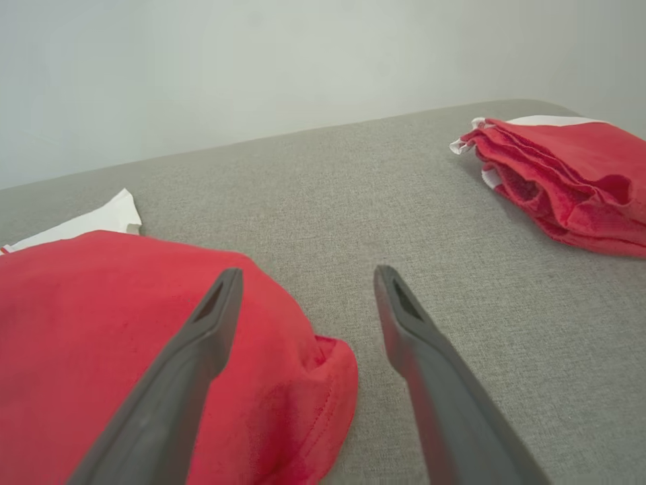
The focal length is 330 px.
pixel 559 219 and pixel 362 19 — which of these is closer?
pixel 559 219

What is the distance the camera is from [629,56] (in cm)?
54.3

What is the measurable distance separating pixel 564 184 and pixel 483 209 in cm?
5.6

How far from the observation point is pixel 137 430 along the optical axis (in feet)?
0.18

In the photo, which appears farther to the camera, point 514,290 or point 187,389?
point 514,290

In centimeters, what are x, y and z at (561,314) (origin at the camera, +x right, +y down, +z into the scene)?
(13.6, 4.1, 18.3)

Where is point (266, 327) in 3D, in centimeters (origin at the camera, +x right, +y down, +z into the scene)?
(-2.7, 4.1, 15.6)

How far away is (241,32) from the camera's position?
0.52 metres

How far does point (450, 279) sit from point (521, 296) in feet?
0.14

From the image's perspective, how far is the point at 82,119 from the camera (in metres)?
0.58

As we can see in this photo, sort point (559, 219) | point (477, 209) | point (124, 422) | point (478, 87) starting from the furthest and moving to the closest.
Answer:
point (478, 87)
point (477, 209)
point (559, 219)
point (124, 422)

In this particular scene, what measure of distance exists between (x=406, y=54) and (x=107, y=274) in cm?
53.9

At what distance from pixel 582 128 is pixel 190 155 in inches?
16.48

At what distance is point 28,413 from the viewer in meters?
0.17

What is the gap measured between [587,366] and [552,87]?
22.96 inches

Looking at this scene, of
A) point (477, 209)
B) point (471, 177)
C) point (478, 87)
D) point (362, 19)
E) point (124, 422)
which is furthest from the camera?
point (478, 87)

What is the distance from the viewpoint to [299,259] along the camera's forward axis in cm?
23.8

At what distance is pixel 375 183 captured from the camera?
0.30 m

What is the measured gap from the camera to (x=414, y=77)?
0.56 metres

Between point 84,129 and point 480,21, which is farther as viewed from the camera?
point 84,129

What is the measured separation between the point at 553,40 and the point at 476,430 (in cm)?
68.0

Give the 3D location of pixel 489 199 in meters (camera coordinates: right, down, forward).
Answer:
(0.131, -0.033, 0.261)

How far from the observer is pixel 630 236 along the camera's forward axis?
0.19 metres
